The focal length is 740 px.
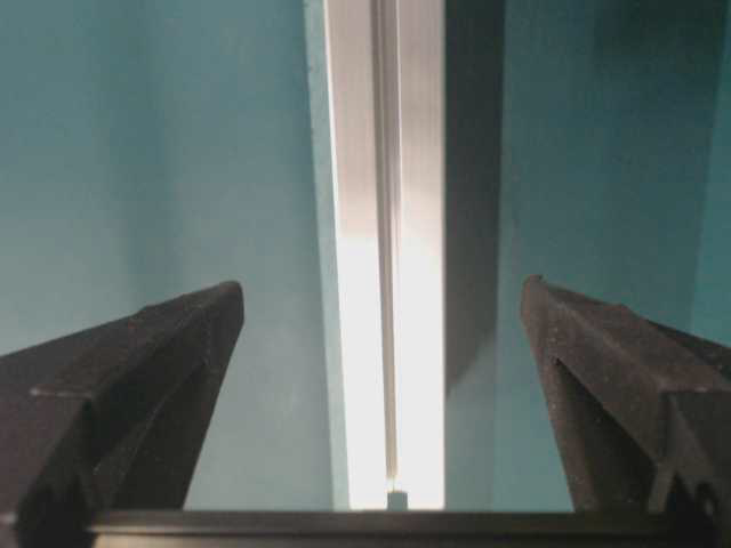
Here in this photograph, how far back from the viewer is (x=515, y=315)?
0.264 meters

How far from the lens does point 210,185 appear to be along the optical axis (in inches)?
9.95

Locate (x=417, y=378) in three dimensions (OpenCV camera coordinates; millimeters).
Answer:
(17, 29, 228)

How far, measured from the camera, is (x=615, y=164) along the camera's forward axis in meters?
0.245

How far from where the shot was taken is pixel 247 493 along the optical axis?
0.296 meters

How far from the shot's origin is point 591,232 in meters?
0.253

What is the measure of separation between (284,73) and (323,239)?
57 mm

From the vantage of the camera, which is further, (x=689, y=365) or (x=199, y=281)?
(x=199, y=281)

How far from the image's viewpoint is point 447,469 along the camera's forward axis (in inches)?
11.33

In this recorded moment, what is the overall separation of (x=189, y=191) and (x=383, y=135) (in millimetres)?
82

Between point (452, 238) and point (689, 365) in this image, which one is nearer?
point (689, 365)

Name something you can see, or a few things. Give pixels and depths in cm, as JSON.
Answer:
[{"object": "rail", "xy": [388, 227], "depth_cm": 21.6}]

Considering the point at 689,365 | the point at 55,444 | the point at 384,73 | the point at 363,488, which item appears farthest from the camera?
the point at 363,488

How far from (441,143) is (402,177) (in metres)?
0.014

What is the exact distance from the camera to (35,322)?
0.892ft

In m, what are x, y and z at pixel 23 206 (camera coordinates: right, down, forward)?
(-0.117, -0.027, 0.257)

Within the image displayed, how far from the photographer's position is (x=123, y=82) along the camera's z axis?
24.2 centimetres

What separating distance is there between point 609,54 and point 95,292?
0.631 ft
